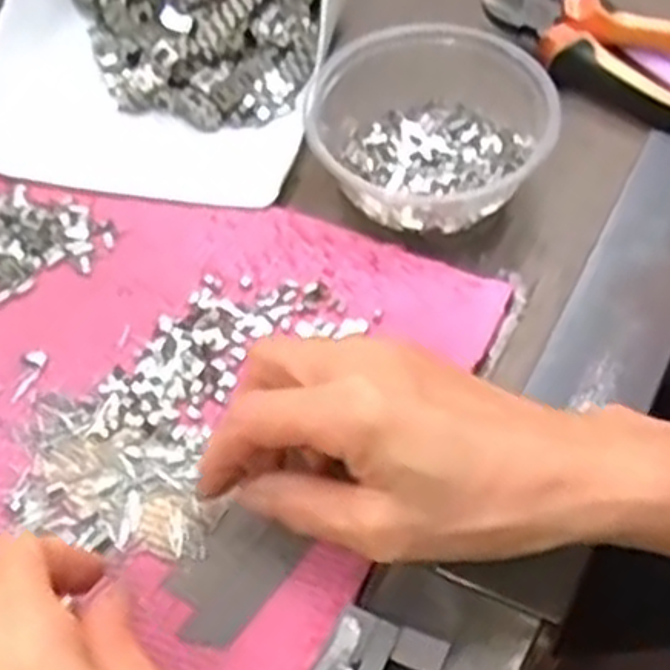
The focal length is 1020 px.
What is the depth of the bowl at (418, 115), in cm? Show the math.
Endpoints: (304, 125), (561, 125)
Actual size ≈ 11.6 cm
Size in the image = 561 - 304 = 257 px
Depth = focal length · actual size / size in the image = 1020 · 11.6 / 257 = 46.0 cm
